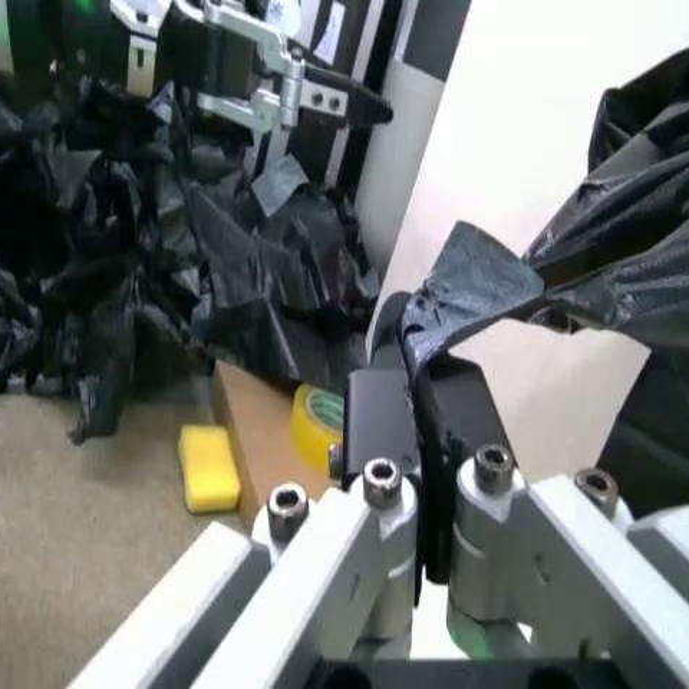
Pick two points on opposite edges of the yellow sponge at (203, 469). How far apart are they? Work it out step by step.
True size ≈ 7.4 cm
Edge pixels: (182, 472), (236, 465)
Apparent size = sqrt((236 - 182)^2 + (472 - 465)^2) = 54 px
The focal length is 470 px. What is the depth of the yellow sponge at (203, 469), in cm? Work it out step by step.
Distance = focal length * true size / apparent size = 470 * 7.4 / 54 = 64.4 cm
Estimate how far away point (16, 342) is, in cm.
66.0
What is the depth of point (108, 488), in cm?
58.6
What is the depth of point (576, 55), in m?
0.56
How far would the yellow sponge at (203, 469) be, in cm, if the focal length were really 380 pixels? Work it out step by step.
Distance = focal length * true size / apparent size = 380 * 7.4 / 54 = 52.1 cm
